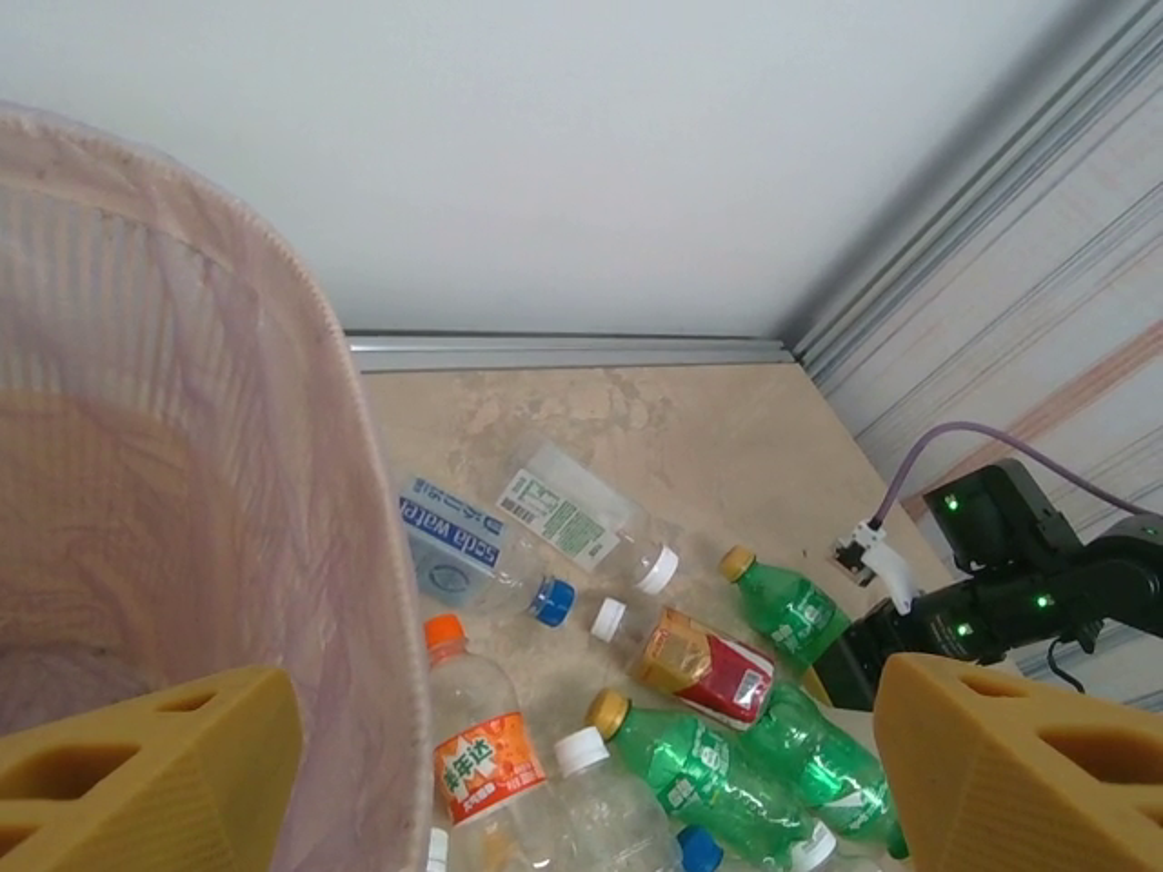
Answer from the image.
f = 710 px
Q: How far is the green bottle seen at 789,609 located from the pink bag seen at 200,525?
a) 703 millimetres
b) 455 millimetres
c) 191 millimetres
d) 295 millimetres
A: b
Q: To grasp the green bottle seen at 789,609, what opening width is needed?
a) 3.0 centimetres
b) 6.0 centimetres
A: b
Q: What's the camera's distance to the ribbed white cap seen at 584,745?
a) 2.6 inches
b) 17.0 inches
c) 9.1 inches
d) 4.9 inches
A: b
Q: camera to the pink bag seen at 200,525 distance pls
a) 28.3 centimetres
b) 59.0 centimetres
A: a
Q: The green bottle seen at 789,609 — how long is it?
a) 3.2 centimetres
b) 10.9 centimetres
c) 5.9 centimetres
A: b
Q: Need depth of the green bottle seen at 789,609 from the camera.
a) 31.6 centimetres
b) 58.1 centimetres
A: b
